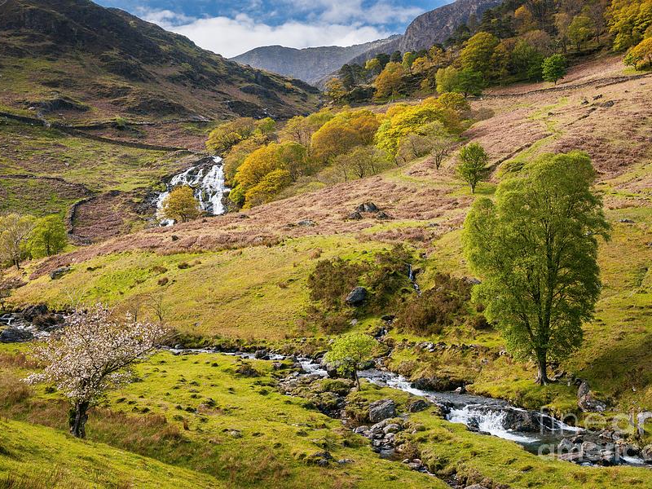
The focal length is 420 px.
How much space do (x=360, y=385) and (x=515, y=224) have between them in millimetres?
17479

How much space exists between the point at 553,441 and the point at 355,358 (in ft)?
49.4

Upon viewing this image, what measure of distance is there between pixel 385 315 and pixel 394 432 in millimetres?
21007

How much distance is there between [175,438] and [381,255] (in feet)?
123

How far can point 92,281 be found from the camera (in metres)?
67.7

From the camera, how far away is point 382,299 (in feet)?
163

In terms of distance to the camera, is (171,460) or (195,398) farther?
(195,398)

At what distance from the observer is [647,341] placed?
99.0 feet

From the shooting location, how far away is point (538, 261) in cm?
3072

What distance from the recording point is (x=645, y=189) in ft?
198

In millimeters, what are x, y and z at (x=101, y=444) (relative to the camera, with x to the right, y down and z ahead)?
(-11583, 10326, 21355)

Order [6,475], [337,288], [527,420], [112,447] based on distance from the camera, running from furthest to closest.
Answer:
[337,288] → [527,420] → [112,447] → [6,475]

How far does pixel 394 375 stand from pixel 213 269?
121 feet

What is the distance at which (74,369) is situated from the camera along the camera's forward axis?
21.2 metres

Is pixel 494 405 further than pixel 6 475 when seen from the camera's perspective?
Yes

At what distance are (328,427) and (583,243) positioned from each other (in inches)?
880

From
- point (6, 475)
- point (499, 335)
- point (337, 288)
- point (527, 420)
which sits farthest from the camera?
point (337, 288)

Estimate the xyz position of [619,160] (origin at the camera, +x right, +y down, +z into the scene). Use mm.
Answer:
(52660, -14941, 75468)

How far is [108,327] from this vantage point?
2933 cm

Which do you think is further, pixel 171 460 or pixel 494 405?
pixel 494 405

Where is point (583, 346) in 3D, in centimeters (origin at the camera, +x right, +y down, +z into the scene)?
(1983, 789, 3233)

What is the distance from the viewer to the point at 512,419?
27.1 meters

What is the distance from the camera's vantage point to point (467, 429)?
26762 mm
